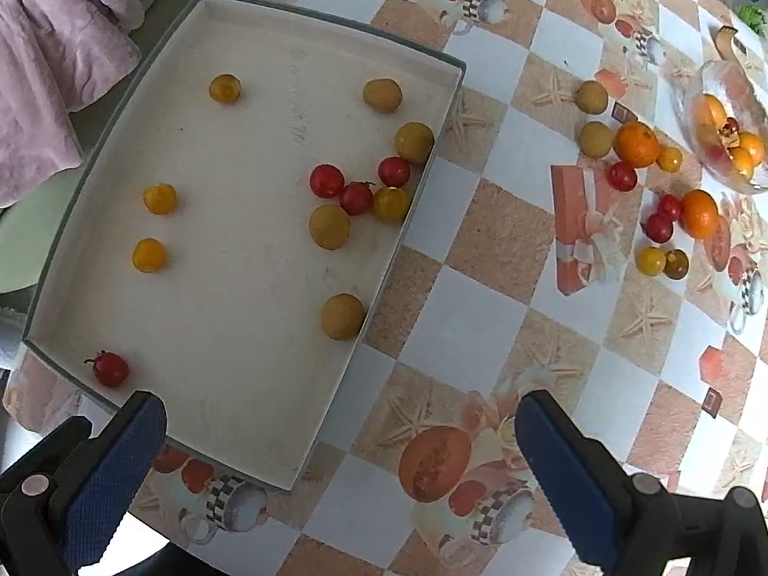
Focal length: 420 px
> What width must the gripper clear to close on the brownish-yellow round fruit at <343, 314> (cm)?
2.5 cm
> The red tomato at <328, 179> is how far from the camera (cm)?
24.7 cm
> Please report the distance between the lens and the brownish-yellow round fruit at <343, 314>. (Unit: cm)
23.2 cm
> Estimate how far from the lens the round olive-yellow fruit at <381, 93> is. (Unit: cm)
24.9 cm
